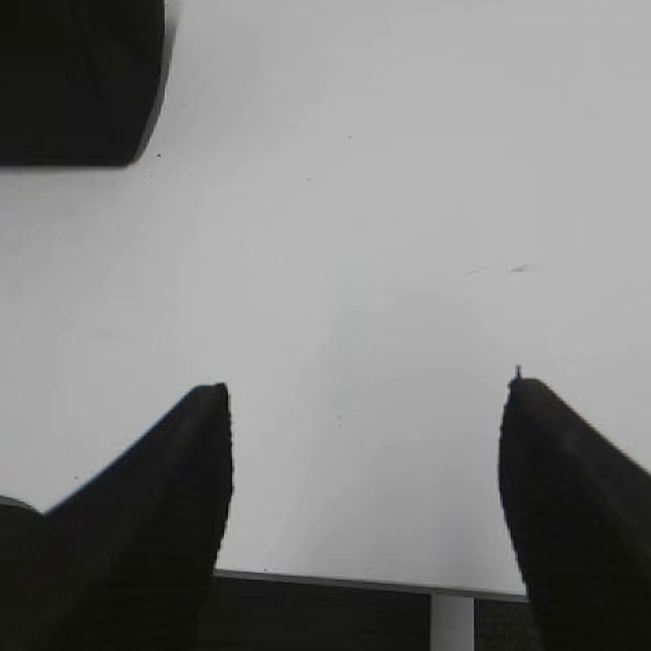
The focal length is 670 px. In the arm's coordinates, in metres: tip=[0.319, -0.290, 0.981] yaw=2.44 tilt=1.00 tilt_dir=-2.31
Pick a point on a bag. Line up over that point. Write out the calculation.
Bag: pixel (52, 73)
Going straight down, the gripper lands at: (340, 613)
Offset right in the image ≈ -0.157 m
Offset up in the image ≈ 0.259 m
Image right, in the arm's axes = (cos(yaw), sin(yaw)) = (cos(2.44), sin(2.44)) = (-0.764, 0.645)
Image up, in the arm's axes = (-sin(yaw), cos(yaw)) = (-0.645, -0.764)
Move = offset right × image right + offset up × image up = -0.157 × (-0.764, 0.645) + 0.259 × (-0.645, -0.764) = (-0.047, -0.299) m
Target = tip + move = (0.319, -0.290) + (-0.047, -0.299) = (0.272, -0.589) m
Distance to move = √((-0.047)² + (-0.299)²) = 0.303 m
Lined up before moving (within 0.02 m)? 0.303 ≥ 0.02, so no
